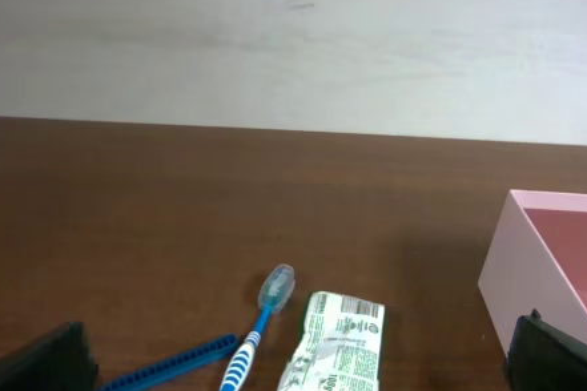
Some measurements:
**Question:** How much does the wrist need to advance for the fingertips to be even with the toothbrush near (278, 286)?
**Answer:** Around 18.6 centimeters to go.

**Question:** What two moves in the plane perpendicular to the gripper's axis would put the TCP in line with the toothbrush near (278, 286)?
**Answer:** The gripper should go 1.8 centimeters left and 13.4 centimeters down.

